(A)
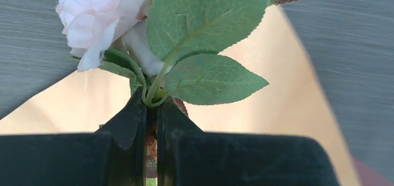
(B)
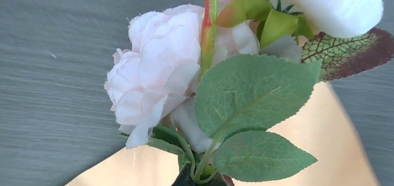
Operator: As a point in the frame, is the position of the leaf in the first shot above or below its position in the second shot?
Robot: Above.
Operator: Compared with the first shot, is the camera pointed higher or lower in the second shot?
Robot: Higher.
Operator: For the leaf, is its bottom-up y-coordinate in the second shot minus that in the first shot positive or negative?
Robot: Negative.
